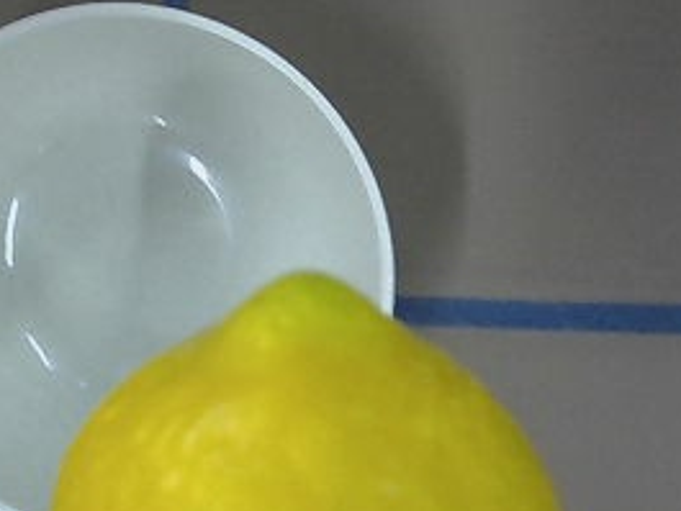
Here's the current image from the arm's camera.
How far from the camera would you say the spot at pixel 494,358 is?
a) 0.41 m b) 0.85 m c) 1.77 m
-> a
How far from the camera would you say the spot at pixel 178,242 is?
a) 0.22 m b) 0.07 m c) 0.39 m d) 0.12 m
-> c
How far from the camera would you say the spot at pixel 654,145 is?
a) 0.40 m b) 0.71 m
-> a
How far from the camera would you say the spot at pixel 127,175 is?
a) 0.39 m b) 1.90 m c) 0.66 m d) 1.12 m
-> a
